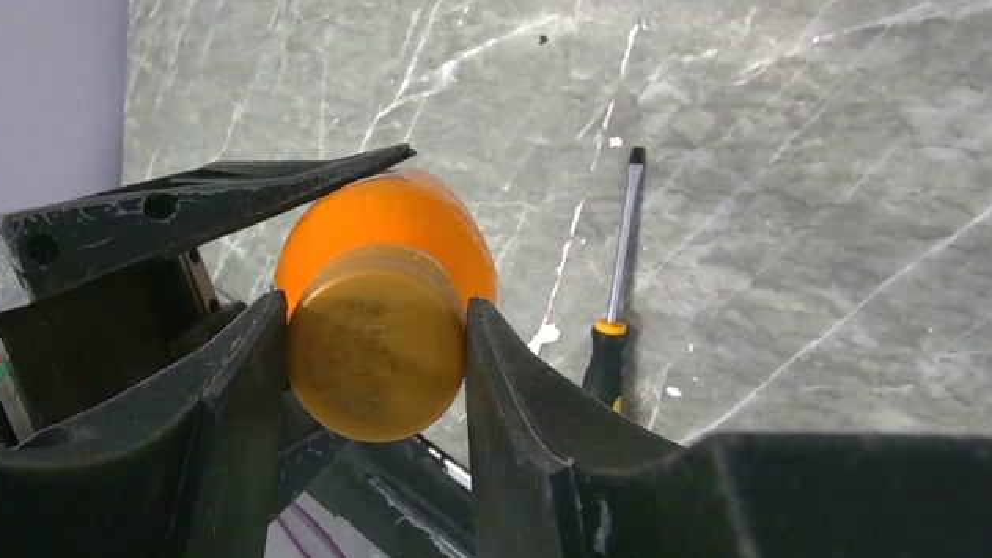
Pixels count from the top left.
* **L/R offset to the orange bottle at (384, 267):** 0.2 cm to the right
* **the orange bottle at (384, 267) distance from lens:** 13.8 cm
